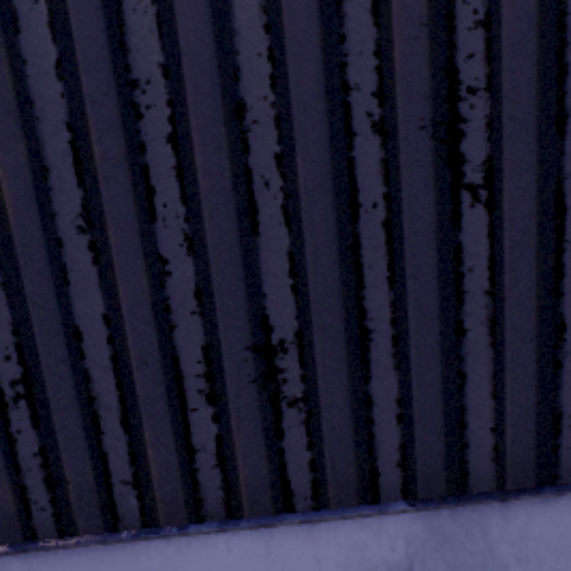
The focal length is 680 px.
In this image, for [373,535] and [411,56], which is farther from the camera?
[373,535]

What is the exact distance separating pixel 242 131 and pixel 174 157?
0.65 ft

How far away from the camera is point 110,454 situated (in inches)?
84.7

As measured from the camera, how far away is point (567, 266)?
2162 mm

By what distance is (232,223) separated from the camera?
1.98 metres

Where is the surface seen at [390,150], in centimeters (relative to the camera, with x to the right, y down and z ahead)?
(27, -38, 196)

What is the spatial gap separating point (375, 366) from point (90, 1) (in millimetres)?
1338

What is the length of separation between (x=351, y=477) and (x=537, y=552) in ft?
1.87

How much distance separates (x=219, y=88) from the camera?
184cm

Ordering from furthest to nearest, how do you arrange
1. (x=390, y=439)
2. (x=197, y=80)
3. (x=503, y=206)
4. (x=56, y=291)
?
(x=390, y=439) > (x=503, y=206) > (x=56, y=291) > (x=197, y=80)

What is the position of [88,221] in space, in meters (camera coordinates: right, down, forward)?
(-0.56, -0.18, 1.87)

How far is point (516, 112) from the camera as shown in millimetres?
2005

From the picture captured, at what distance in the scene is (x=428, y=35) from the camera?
1.89 meters

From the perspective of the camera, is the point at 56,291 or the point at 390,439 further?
the point at 390,439

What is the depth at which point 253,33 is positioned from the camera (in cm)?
177

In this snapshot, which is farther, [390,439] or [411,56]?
[390,439]

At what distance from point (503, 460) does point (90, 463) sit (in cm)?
131

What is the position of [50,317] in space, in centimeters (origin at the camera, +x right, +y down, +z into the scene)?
(-72, 10, 199)

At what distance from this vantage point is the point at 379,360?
2.18 meters

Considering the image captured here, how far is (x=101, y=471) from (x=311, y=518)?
0.68 metres

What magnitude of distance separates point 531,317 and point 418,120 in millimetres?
701

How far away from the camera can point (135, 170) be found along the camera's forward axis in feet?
6.11

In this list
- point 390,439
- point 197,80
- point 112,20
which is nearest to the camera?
point 112,20
